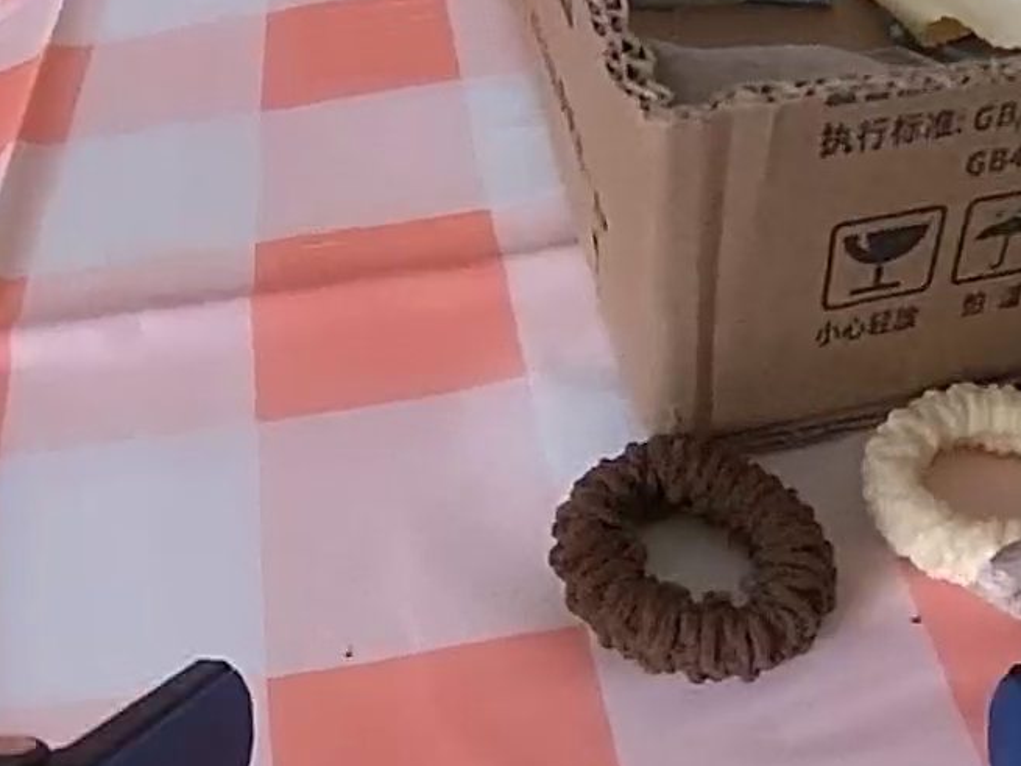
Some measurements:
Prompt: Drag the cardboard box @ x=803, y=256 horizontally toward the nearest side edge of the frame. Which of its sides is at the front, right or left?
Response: right

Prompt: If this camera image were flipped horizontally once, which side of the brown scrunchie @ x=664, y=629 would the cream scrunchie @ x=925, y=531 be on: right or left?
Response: left

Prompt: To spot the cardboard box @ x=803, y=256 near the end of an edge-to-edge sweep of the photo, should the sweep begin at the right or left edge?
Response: left

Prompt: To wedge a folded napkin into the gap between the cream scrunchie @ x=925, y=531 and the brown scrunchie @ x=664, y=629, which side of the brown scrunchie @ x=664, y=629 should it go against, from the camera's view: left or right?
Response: right

